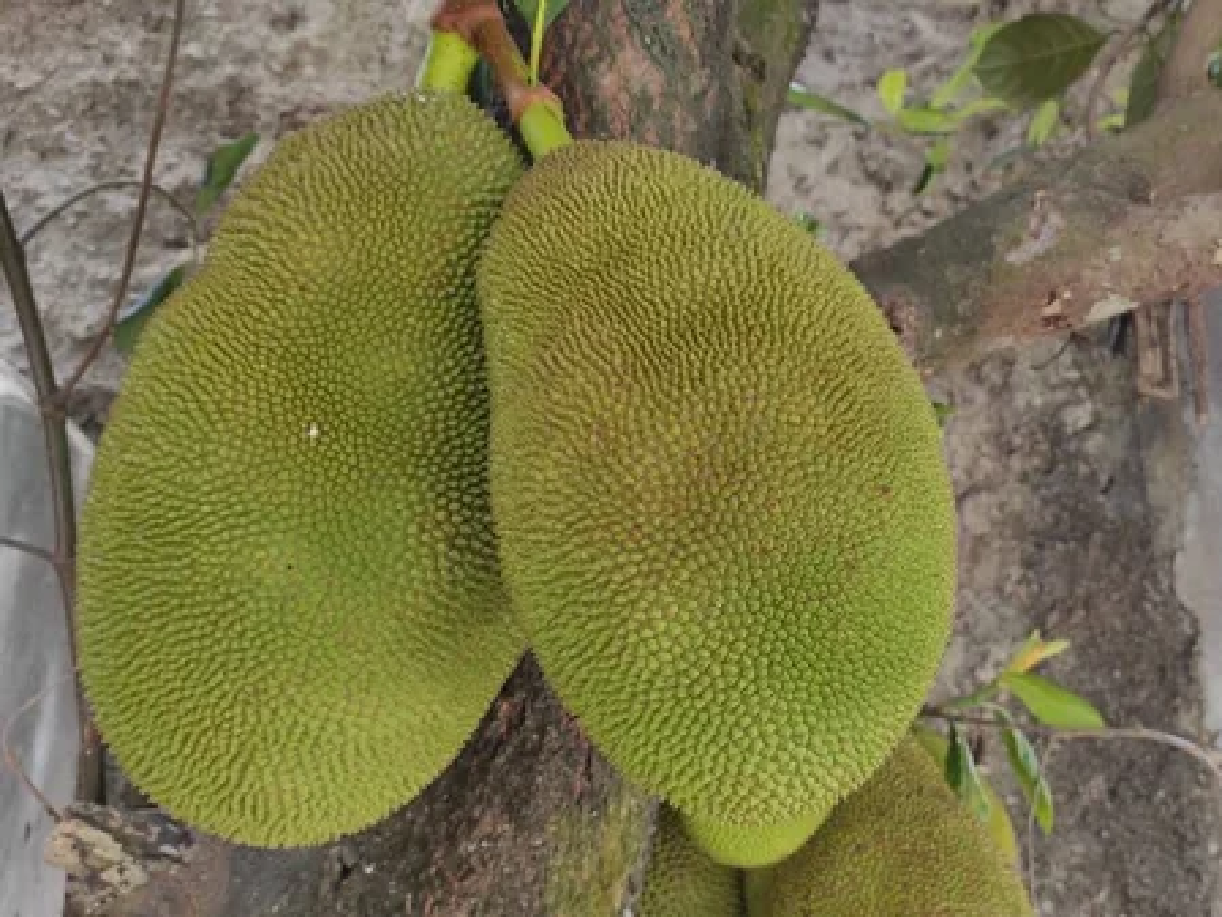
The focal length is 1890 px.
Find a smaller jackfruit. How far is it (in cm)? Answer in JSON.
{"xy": [711, 491], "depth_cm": 80.9}
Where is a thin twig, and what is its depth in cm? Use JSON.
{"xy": [1095, 736], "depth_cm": 127.8}
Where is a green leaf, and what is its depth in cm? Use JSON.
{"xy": [1038, 58], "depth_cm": 138.7}
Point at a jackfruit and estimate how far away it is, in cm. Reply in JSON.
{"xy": [308, 493], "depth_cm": 85.9}
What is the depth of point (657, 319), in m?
0.87
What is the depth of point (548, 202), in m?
0.92
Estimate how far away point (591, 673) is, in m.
0.81
